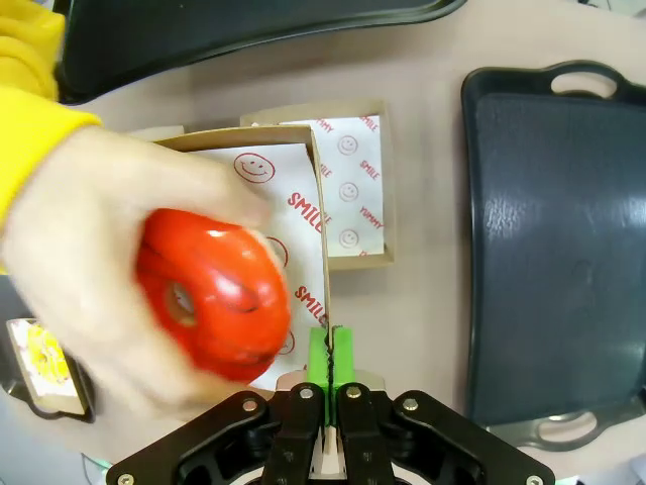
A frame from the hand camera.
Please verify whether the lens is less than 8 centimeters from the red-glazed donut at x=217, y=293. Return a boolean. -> false
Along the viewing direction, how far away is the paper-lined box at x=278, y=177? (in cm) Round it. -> About 14 centimeters.
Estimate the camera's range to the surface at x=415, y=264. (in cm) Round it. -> Depth: 34 centimeters.
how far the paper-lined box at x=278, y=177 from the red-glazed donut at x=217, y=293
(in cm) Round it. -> Estimated: 5 centimeters.
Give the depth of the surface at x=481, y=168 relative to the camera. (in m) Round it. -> The depth is 0.31 meters.
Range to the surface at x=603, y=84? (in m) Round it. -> Approximately 0.27 meters.
